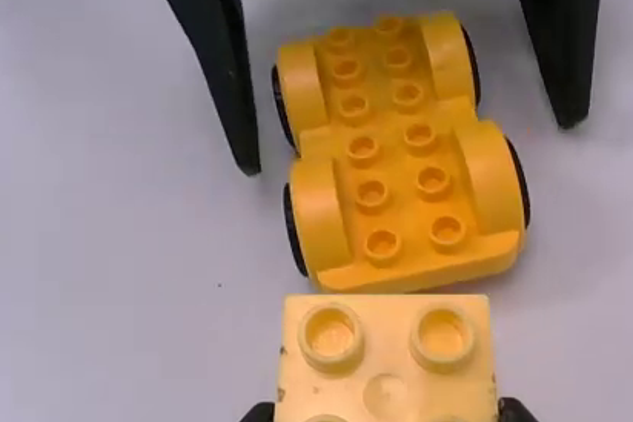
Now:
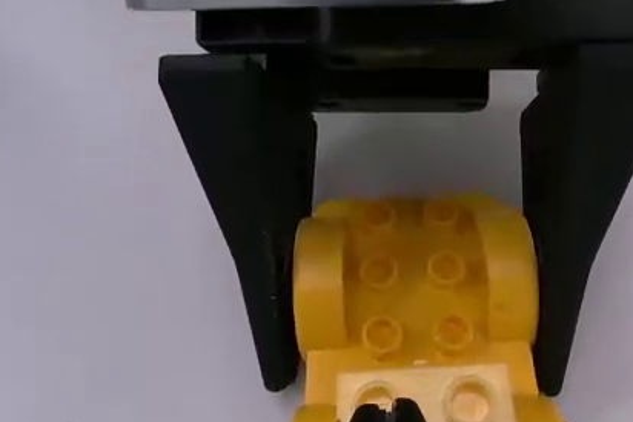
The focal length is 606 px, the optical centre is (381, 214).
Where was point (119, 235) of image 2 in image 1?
[185, 83]
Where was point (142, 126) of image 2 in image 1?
hidden
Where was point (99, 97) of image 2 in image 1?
out of view
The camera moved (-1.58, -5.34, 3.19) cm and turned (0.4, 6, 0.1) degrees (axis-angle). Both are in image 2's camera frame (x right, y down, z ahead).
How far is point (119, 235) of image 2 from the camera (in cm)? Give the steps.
Same point in image 1: (185, 83)
Lens distortion: small
With the camera's turn undone = (185, 83) rotated by (-0.4, -6, -0.1) degrees = (112, 83)
Shift in y = 83 − 235 = -152 px
Pixels from centre = 83 − 214 = -131 px
Depth = (focal length × move down − pixels from centre × move ahead) ÷ shift = (606 × (-5.34) − (-131) × 3.19) ÷ (-152) = (-3236.04 − (-417.89)) ÷ (-152) = -2818.15 ÷ (-152) = 18.5 cm
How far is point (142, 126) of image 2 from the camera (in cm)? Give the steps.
Same point in image 1: hidden, so can't triangulate
Depth by eye ≈ 21.0 cm
